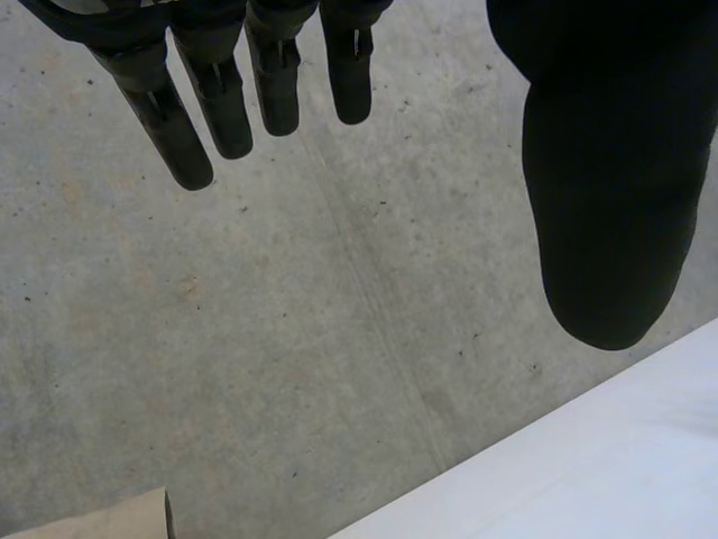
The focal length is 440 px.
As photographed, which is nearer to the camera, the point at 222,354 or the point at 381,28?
the point at 222,354

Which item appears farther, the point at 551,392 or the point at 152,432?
the point at 551,392

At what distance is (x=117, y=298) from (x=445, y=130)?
58.1 centimetres

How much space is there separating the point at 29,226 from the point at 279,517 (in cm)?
53.1

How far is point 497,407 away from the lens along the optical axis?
2.333 feet

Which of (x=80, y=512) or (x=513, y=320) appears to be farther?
(x=513, y=320)

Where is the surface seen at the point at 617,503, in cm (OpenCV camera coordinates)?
(26.1, 23.4, 44.3)

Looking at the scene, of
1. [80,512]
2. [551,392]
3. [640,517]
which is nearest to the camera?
[640,517]

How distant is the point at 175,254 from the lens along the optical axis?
63.4 centimetres

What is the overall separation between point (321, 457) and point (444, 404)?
206mm

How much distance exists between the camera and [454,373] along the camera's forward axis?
703mm

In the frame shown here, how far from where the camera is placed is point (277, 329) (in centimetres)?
65.1

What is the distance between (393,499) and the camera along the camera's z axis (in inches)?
25.74

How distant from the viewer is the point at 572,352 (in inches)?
29.70

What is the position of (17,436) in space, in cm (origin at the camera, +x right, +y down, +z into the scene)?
(-44.1, 21.0, 56.2)

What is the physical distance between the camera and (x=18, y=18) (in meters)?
0.629

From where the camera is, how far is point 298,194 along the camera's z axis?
2.253 feet

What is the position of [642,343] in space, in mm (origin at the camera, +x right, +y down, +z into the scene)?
(508, 126, 787)

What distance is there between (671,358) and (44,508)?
956 millimetres

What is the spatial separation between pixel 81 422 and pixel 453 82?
783 mm

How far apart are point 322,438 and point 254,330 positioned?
0.187 meters

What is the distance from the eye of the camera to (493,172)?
0.769m

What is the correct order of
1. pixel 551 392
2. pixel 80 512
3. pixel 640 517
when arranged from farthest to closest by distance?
pixel 551 392 > pixel 80 512 > pixel 640 517
